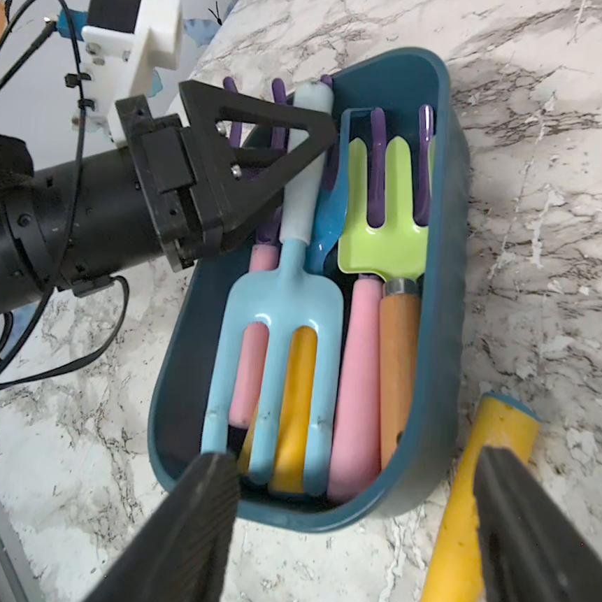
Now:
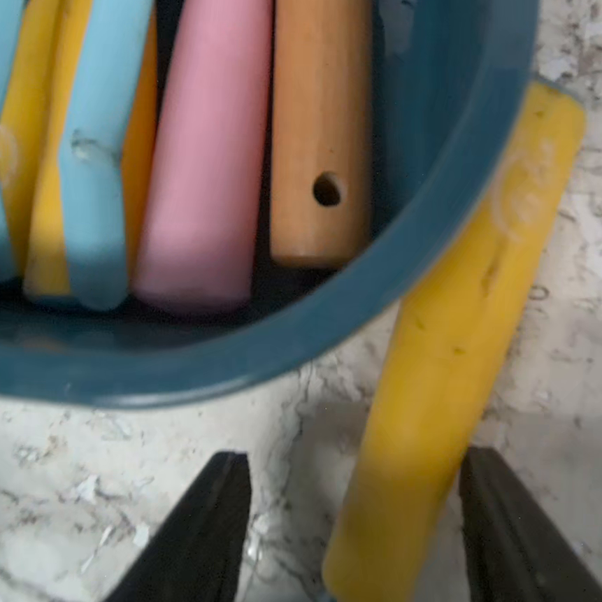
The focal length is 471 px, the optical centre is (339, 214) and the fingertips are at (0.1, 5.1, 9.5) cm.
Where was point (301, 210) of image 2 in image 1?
[391, 447]
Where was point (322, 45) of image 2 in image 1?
[398, 367]
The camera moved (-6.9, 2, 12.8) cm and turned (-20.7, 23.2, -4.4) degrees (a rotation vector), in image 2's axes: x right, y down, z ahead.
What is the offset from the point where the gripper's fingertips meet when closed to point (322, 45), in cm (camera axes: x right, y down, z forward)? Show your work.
Same point in image 1: (398, 367)
Lens distortion: small, but non-square pixels can throw off triangulation
Estimated depth ~ 10.2 cm
Right of the camera ~ -0.4 cm
Down from the camera ~ -3.4 cm
From the fingertips = (right, down, depth) - fingertips = (-0.4, -3.4, 10.2) - (0.1, 5.1, 9.5) = (-0.5, -8.5, 0.7) cm
Between the fingers? no
